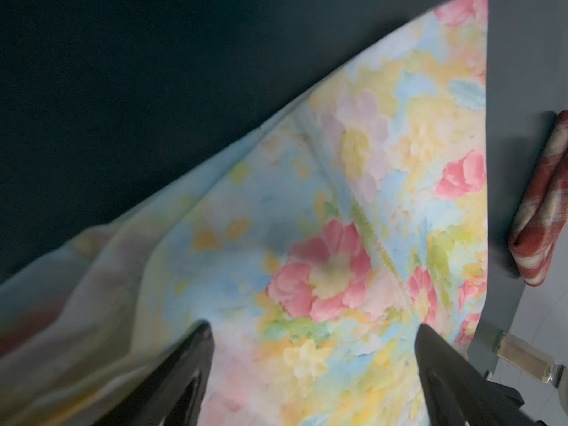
The distance from the fingertips to the floral cloth at 326,221 is 47 mm.
